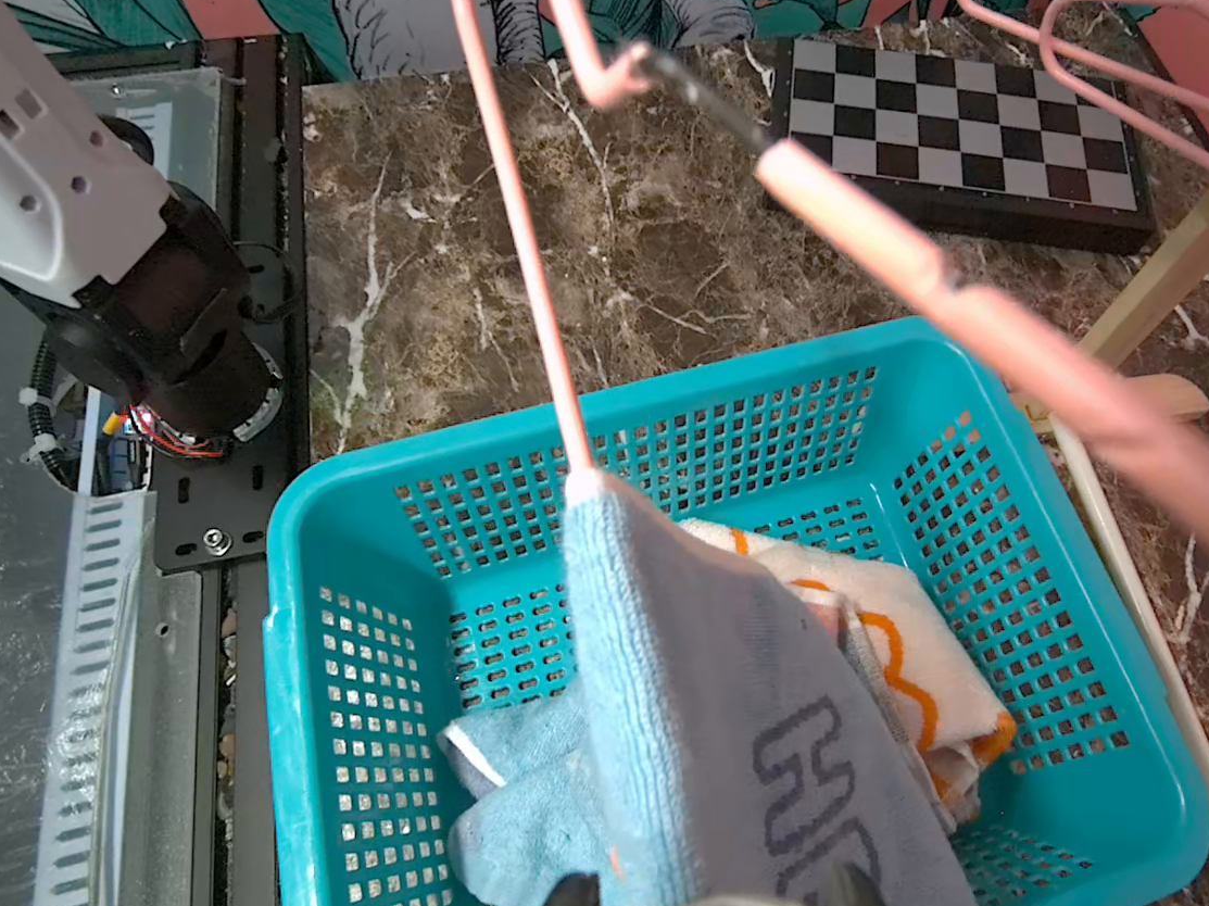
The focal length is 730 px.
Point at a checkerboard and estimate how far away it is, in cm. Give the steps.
Position in the image: (966, 141)
Opposite edges: (776, 118), (1139, 170)
Size in pixels = √((1139 - 776)² + (170 - 118)²) = 367 px
Actual size ≈ 27.0 cm
Distance from the camera = focal length × actual size / size in pixels = 730 × 27.0 / 367 = 53.7 cm
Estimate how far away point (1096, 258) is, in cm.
53.8
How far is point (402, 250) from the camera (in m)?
0.500
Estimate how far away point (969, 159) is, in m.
0.529
